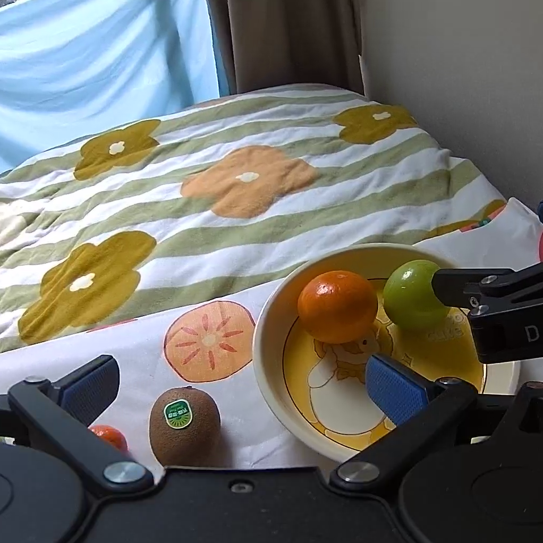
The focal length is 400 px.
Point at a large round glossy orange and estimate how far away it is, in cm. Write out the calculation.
Location: (338, 304)
Edges: (301, 320), (375, 293)
Size in pixels = √((375 - 301)² + (320 - 293)²) = 79 px
Actual size ≈ 5.9 cm
Depth = focal length × actual size / size in pixels = 400 × 5.9 / 79 = 29.9 cm
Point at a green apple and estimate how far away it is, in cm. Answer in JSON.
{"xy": [412, 306], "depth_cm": 27.9}
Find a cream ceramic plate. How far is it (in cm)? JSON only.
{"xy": [332, 414], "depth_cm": 25.9}
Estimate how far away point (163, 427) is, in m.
0.242
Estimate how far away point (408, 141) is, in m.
0.819
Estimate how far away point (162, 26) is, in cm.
126.6
